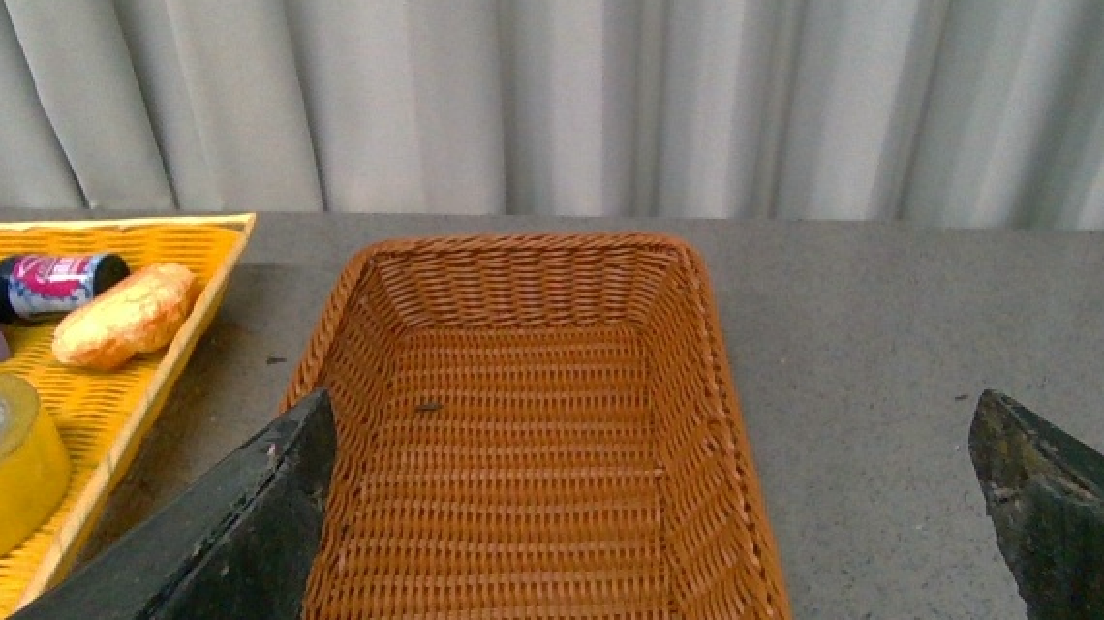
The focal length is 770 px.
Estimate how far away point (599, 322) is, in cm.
55.6
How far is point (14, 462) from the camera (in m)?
0.392
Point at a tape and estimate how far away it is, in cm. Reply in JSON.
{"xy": [12, 460], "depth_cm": 39.1}
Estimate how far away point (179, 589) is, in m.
0.066
